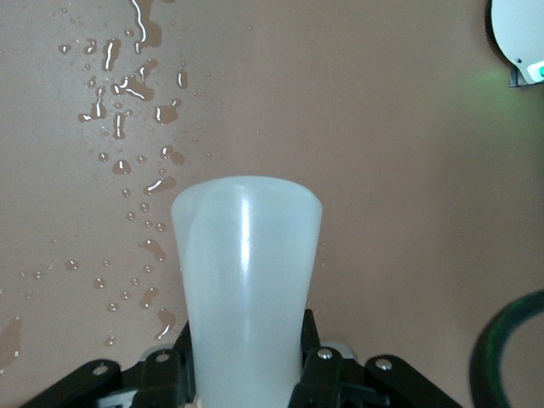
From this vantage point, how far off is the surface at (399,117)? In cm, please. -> 42.9 cm
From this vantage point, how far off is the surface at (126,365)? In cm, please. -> 34.9 cm
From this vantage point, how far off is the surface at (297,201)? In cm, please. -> 13.6 cm
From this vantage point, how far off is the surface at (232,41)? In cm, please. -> 35.4 cm
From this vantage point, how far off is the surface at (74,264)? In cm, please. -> 32.5 cm
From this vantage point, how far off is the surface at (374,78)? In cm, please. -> 41.2 cm
